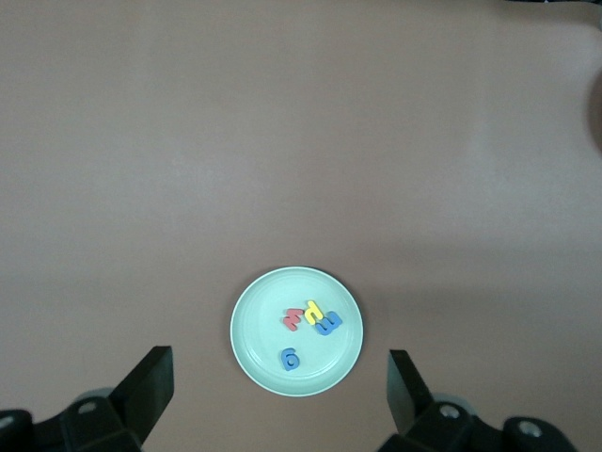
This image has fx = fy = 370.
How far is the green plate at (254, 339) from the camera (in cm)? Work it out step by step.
Actual size ≈ 20.0 cm
Opposite edges: (230, 331), (363, 331)
Apparent size = 363 − 230 = 133 px
Depth = focal length × actual size ÷ apparent size = 370 × 20.0 ÷ 133 = 55.6 cm
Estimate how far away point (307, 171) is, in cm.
56.1
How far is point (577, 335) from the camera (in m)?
0.57
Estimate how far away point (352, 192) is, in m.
0.56
